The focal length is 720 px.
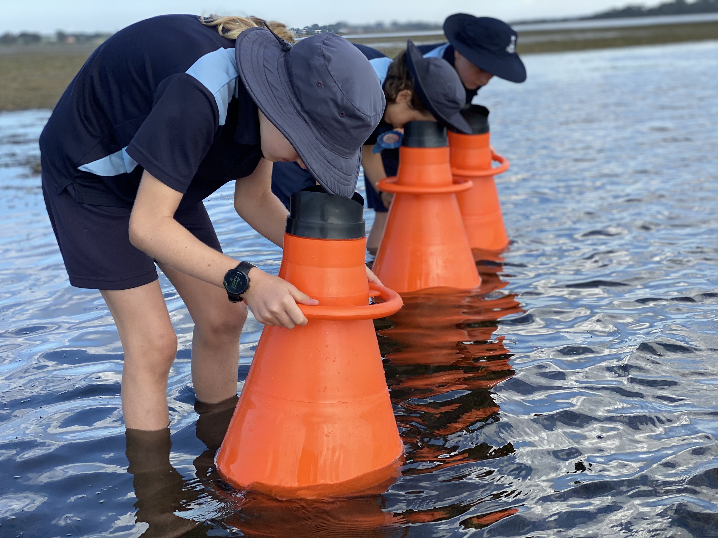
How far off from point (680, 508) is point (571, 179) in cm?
497

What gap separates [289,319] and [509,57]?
10.9 feet

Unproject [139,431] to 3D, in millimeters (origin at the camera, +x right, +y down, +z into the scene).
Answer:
(-734, 545, 2416)

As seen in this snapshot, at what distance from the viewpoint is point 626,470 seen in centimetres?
221

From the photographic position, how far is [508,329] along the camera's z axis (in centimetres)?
342

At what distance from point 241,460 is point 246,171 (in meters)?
0.87

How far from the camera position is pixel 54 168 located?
84.3 inches

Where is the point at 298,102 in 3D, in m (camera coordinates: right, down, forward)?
(-0.15, -0.42, 1.83)

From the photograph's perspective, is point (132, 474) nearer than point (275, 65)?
No

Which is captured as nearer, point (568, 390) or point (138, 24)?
point (138, 24)

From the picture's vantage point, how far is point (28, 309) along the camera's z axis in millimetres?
3820

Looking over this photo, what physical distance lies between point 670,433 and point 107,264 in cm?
190

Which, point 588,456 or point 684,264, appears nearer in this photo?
point 588,456

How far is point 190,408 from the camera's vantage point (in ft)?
9.09

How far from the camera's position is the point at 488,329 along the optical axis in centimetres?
342

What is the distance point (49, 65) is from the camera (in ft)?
61.4

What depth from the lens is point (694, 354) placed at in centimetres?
299

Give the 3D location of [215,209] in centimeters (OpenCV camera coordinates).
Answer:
(-82, -34, 411)

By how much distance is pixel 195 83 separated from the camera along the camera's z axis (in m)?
1.79

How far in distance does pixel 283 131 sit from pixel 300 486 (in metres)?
0.99

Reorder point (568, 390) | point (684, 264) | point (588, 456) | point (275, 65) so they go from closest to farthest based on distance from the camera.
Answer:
point (275, 65) → point (588, 456) → point (568, 390) → point (684, 264)

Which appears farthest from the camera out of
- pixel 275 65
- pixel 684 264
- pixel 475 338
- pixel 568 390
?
pixel 684 264

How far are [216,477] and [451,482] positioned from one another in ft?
2.39
